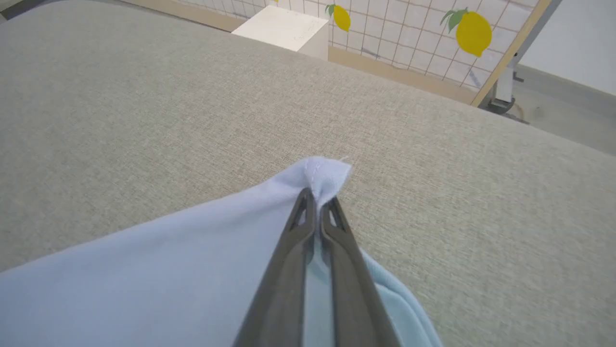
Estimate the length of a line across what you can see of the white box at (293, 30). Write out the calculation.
Real size: about 25.0 cm
Endpoints: (250, 18), (328, 40)
Apparent size = sqrt((328 - 250)^2 + (40 - 18)^2) = 81 px
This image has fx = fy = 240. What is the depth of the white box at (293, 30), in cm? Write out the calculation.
Depth = focal length * real size / apparent size = 240 * 25.0 / 81 = 74.1 cm
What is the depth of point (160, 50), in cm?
25.1
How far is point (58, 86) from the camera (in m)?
0.22
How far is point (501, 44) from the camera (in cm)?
52.4
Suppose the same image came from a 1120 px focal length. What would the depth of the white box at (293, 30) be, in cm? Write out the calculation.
Depth = focal length * real size / apparent size = 1120 * 25.0 / 81 = 345.7 cm
